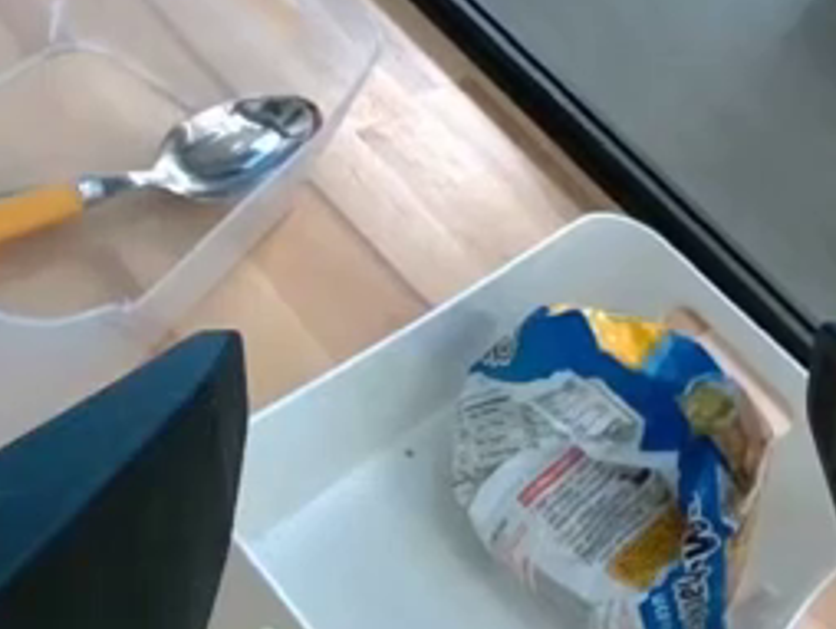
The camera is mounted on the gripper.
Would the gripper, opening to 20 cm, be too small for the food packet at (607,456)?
no

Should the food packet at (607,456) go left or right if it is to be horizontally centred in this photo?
left

